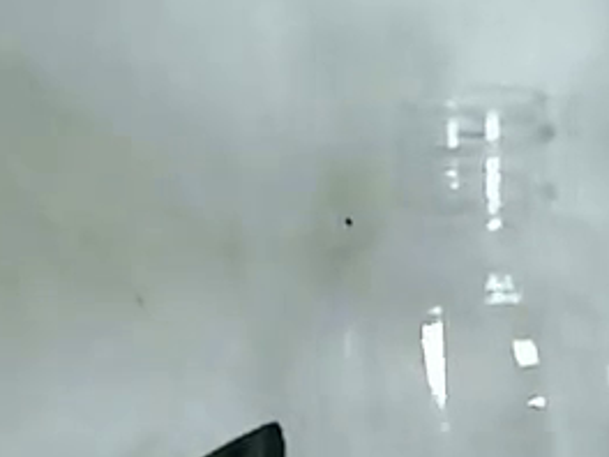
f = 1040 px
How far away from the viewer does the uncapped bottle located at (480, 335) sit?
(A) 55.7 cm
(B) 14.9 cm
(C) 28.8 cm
B
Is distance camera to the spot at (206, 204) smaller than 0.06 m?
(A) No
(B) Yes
A
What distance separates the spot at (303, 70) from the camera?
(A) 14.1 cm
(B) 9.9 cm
A
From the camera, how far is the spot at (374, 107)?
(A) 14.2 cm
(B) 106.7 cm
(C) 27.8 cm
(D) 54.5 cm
A
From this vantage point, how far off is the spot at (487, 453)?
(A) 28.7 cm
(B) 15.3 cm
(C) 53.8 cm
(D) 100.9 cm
B
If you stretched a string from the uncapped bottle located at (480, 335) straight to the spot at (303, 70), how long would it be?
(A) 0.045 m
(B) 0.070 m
A
